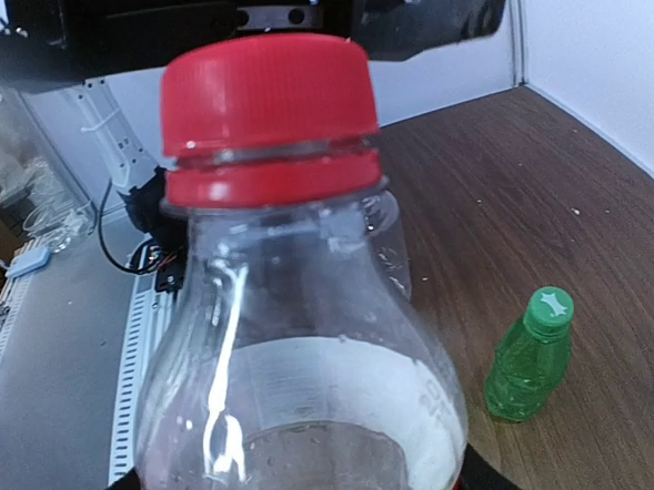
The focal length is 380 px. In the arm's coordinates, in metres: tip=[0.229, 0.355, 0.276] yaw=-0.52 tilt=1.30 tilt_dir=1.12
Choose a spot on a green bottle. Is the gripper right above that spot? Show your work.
Green bottle: pixel (527, 359)
Spot straight below the gripper: (310, 423)
Offset right in the picture ≈ 0.114 m
Offset up in the picture ≈ 0.066 m
Picture right, in the arm's axes = (cos(yaw), sin(yaw)) = (cos(-0.52), sin(-0.52)) = (0.868, -0.497)
Picture up, in the arm's axes = (-sin(yaw), cos(yaw)) = (0.497, 0.868)
Move = offset right × picture right + offset up × picture up = 0.114 × (0.868, -0.497) + 0.066 × (0.497, 0.868) = (0.132, 0.001) m
Goal = tip + move = (0.229, 0.355) + (0.132, 0.001) = (0.361, 0.356) m
Distance to move = √(0.132² + 0.001²) = 0.132 m
Lined up (within 0.02 m)? 0.132 ≥ 0.02, so no
